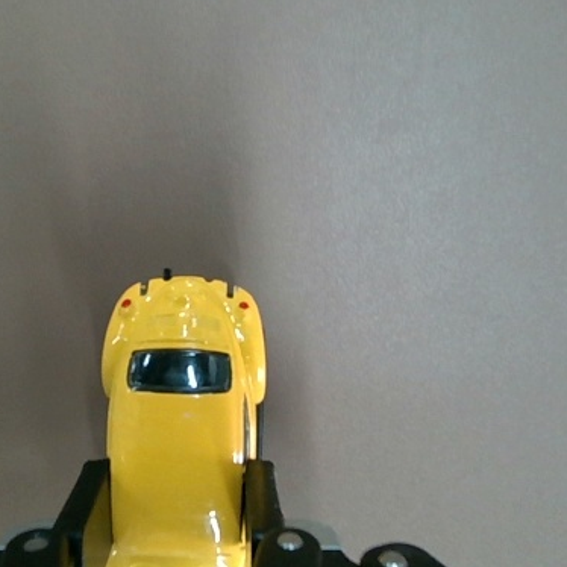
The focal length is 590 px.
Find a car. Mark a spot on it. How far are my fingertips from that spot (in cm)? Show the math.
Where the fingertips would meet: pixel (177, 494), depth ~ 16.4 cm
Car: pixel (184, 357), depth ~ 14.9 cm
Forward = object depth - fingertip depth = 14.9 - 16.4 = -1.5 cm
Right of the fingertips ~ 0.3 cm
Down from the fingertips ~ -4.1 cm
Total distance = sqrt(forward**2 + right**2 + down**2) = sqrt((-1.5)**2 + 0.3**2 + (-4.1)**2) = 4.4 cm
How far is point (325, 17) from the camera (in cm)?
18.0
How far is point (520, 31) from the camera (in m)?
0.18
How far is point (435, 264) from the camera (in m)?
0.19
